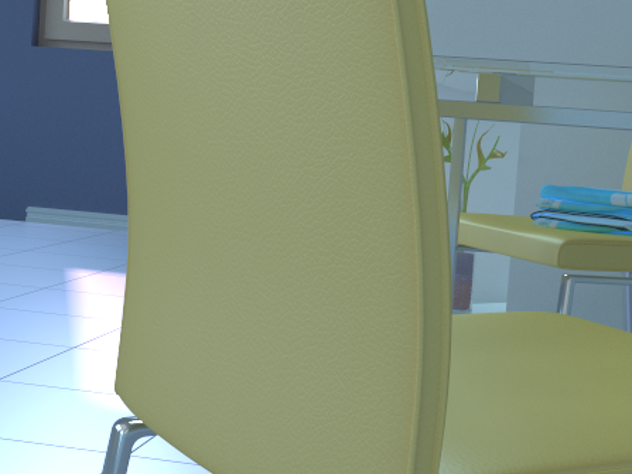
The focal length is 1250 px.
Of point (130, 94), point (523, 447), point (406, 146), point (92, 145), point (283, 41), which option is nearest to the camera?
point (406, 146)

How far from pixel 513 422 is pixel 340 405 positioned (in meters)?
0.13

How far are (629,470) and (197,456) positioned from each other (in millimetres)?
235

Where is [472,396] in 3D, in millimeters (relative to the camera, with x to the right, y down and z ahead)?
(93, 95, 750)

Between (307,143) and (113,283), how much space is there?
121 inches

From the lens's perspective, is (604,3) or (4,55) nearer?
(604,3)

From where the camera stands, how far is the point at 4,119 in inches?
201

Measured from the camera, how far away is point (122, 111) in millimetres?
846

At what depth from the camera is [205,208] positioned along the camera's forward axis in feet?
2.28

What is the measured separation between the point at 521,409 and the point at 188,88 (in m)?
0.26

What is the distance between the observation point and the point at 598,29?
245 centimetres

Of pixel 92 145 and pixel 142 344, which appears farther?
pixel 92 145

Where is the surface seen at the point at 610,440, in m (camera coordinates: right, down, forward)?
(0.15, 0.11, 0.65)

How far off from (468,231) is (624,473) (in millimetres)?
1359

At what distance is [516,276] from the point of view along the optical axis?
2522mm

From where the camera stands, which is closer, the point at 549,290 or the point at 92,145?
the point at 549,290

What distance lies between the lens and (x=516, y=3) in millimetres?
2477

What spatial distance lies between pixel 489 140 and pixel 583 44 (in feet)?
1.49

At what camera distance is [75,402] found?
2.20 meters

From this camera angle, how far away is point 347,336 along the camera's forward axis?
591 millimetres

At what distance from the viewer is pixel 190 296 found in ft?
2.37

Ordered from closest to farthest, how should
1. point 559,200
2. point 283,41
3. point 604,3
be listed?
point 283,41 < point 559,200 < point 604,3

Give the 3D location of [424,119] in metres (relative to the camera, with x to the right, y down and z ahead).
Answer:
(0.05, -0.05, 0.55)
